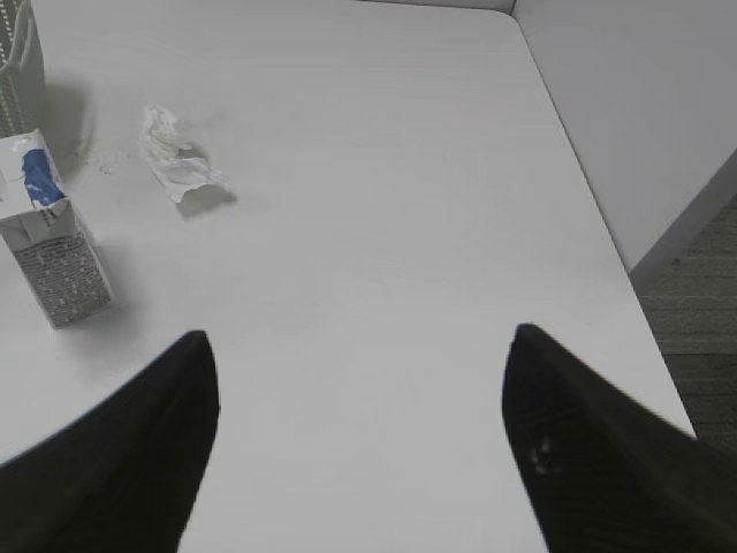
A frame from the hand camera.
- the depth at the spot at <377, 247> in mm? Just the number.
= 426
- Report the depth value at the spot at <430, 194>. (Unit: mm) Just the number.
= 466
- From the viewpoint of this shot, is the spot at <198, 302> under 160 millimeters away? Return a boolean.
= False
